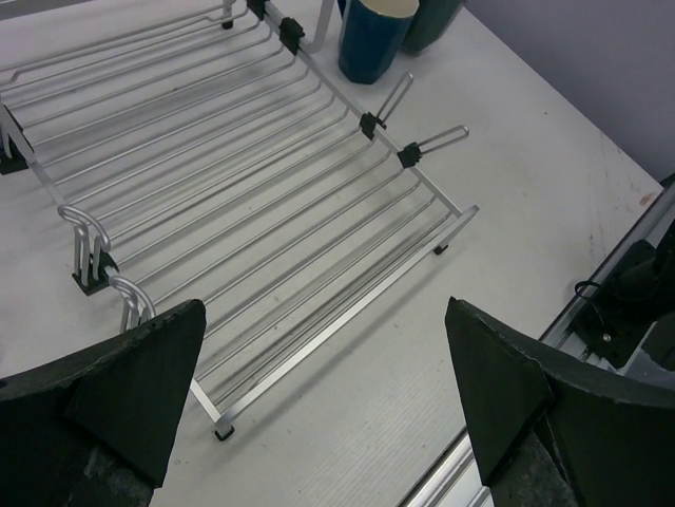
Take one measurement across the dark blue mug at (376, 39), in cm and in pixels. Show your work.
Actual size ≈ 7.5 cm
Edge pixels: (341, 34), (400, 43)
Size in the image = sqrt((400 - 341)^2 + (43 - 34)^2) = 60 px
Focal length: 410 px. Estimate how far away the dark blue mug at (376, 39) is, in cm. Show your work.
Depth = focal length * actual size / size in the image = 410 * 7.5 / 60 = 51.2 cm
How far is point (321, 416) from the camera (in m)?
0.372
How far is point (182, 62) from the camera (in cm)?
50.9
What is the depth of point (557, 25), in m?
0.676
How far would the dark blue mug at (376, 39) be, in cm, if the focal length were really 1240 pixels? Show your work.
Depth = focal length * actual size / size in the image = 1240 * 7.5 / 60 = 155.0 cm
